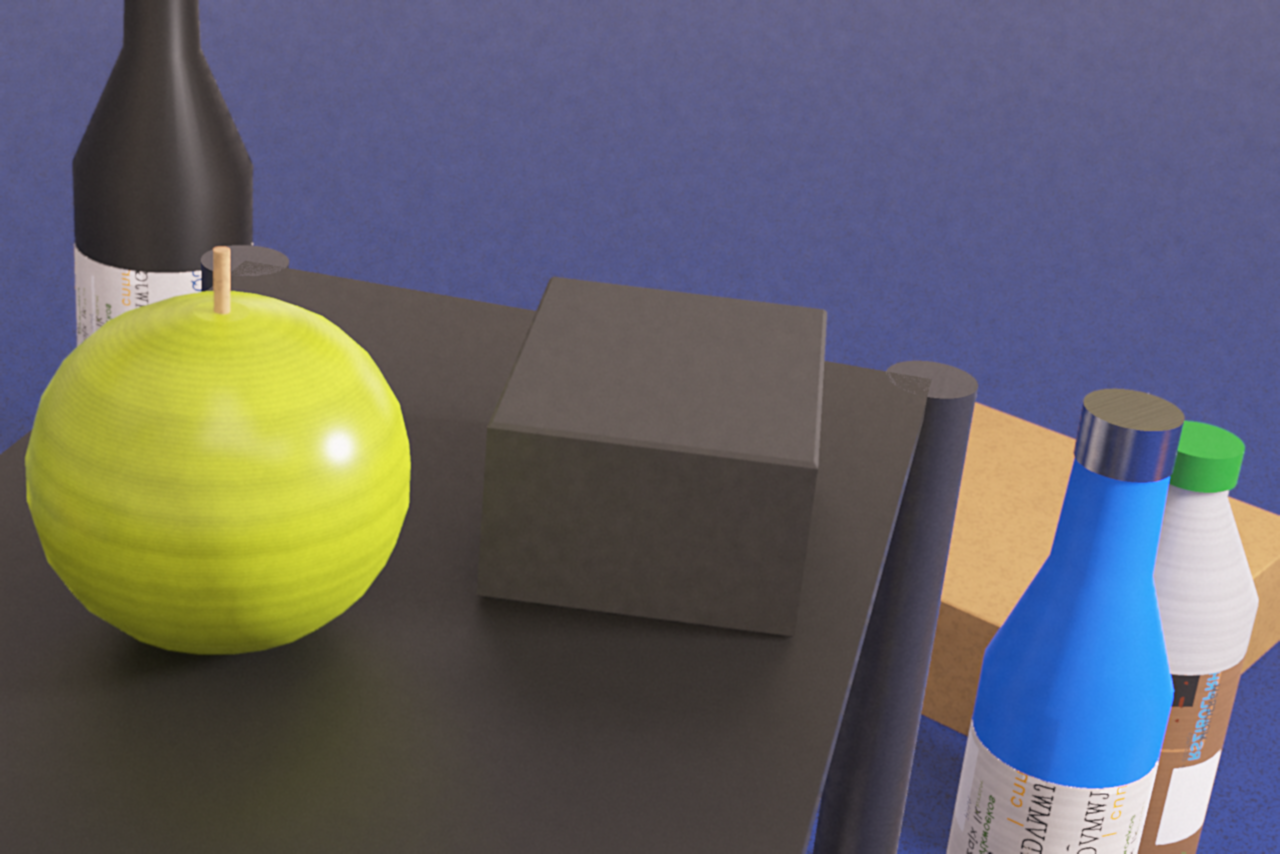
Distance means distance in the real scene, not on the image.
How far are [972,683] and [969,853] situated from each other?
7.67 inches

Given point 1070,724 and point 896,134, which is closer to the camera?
point 1070,724

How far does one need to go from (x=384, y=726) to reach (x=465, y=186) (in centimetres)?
116.4

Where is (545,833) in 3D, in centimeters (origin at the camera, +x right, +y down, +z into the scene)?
(-1.4, 5.9, 29.0)

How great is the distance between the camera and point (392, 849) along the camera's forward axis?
283 millimetres

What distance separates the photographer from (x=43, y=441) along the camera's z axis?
0.304 meters

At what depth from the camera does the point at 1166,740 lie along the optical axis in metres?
0.710

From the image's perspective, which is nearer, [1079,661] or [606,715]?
[606,715]

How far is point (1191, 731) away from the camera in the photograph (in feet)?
2.330

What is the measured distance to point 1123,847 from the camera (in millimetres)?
642

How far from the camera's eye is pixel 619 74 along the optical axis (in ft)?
5.776

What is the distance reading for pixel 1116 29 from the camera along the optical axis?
208.9 centimetres

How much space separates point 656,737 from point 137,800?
0.260ft

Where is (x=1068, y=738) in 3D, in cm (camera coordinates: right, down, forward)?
(13.1, 9.6, 61.8)

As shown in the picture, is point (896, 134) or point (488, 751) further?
point (896, 134)

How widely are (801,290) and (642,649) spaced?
0.995m

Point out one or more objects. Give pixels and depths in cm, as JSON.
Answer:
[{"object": "bottle", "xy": [1080, 657], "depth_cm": 61.3}]

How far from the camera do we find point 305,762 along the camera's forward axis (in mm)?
300
